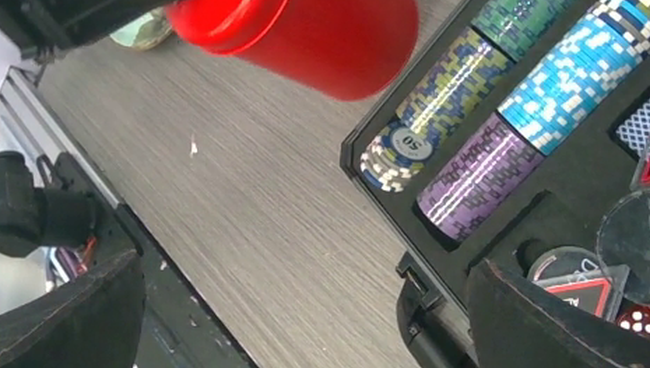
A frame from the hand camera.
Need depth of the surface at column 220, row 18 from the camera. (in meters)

0.345 m

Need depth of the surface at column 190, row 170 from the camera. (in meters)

0.585 m

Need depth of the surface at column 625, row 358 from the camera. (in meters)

0.084 m

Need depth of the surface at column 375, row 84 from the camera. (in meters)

0.456 m

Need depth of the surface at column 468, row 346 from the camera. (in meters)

0.373 m

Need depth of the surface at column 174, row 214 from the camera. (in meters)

0.592 m

